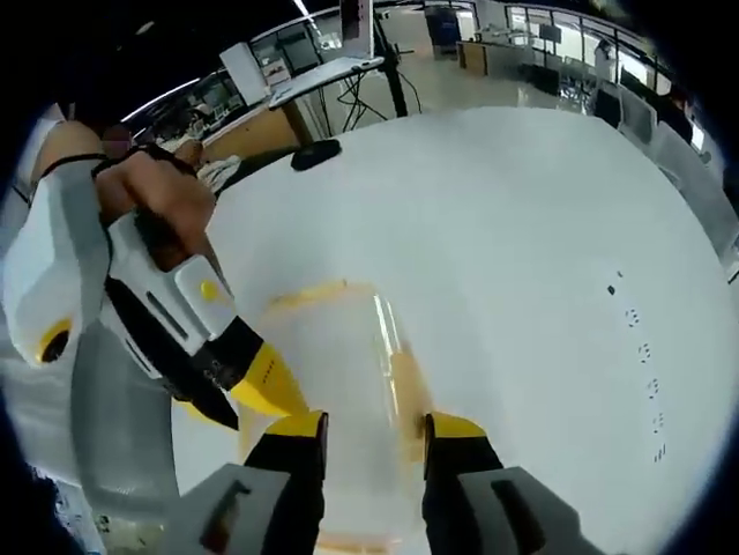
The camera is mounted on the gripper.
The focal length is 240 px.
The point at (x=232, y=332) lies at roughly 9.3 centimeters from the camera.
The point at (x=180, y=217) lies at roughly 7.9 centimeters from the camera.
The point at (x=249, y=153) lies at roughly 143.0 centimeters from the camera.
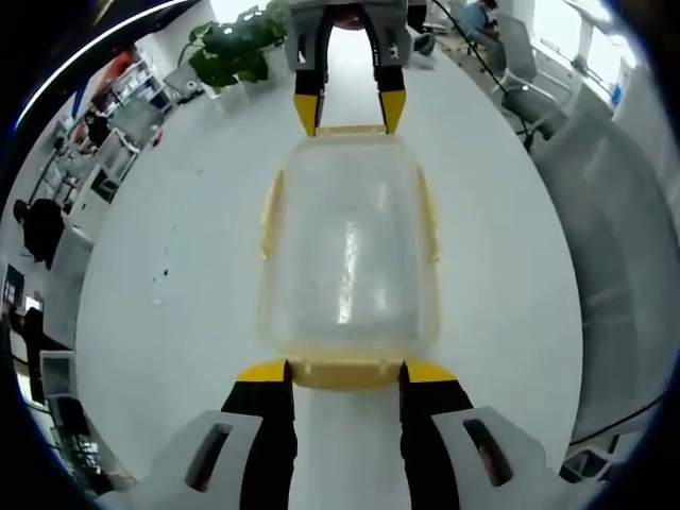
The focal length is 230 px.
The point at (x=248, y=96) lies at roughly 48.3 centimeters from the camera.
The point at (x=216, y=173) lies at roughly 34.1 centimeters from the camera.
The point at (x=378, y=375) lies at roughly 10.4 centimeters from the camera.
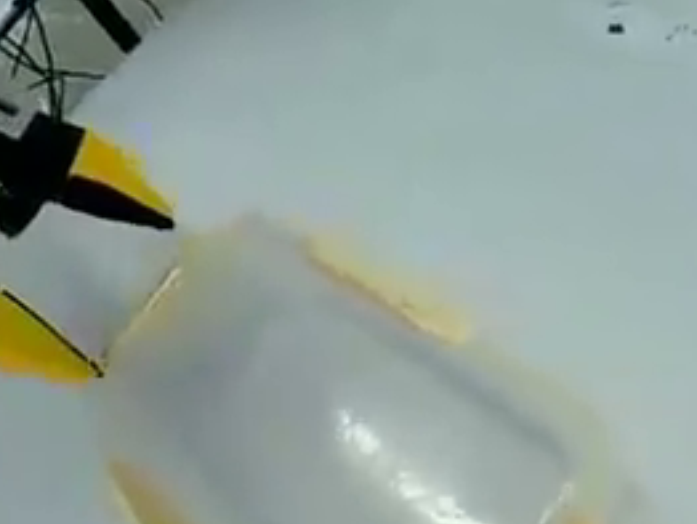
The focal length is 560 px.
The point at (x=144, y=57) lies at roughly 55.7 centimeters from the camera.
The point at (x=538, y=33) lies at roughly 33.3 centimeters from the camera.
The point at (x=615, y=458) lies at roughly 18.5 centimeters from the camera.
